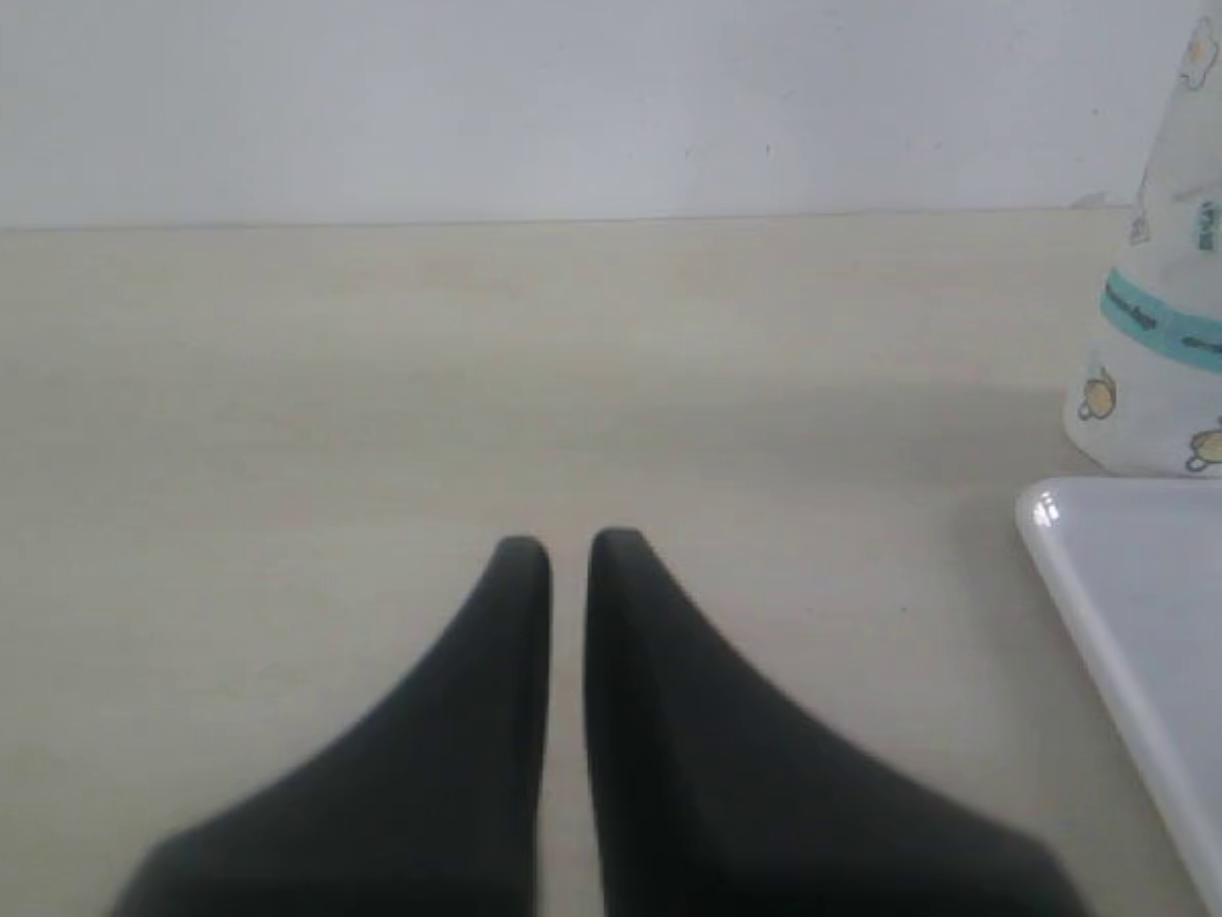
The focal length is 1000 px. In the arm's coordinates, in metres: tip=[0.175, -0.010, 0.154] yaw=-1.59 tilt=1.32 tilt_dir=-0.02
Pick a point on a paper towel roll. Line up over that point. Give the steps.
Paper towel roll: pixel (1164, 328)
Where the gripper would land: below the picture
Offset right in the picture ≈ 0.233 m
Offset up in the picture ≈ 0.261 m
Picture right, in the arm's axes = (cos(yaw), sin(yaw)) = (cos(-1.59), sin(-1.59)) = (-0.019, -1.000)
Picture up, in the arm's axes = (-sin(yaw), cos(yaw)) = (1.000, -0.019)
Move = offset right × picture right + offset up × picture up = 0.233 × (-0.019, -1.000) + 0.261 × (1.000, -0.019) = (0.257, -0.238) m
New position = tip + move = (0.175, -0.010) + (0.257, -0.238) = (0.432, -0.248) m
Distance to move = √(0.257² + (-0.238)²) = 0.350 m
Already lined up (within 0.02 m)? 0.350 ≥ 0.02, so no
